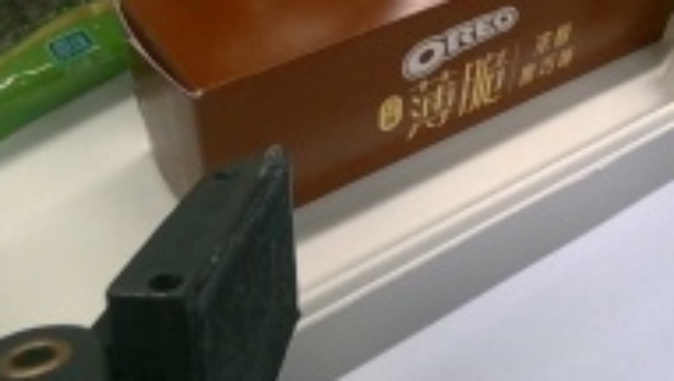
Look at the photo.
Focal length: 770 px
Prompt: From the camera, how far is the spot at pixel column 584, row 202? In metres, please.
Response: Around 0.218m.

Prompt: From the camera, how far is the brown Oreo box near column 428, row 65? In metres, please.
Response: Around 0.213m.

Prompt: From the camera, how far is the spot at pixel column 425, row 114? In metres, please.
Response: Around 0.227m.

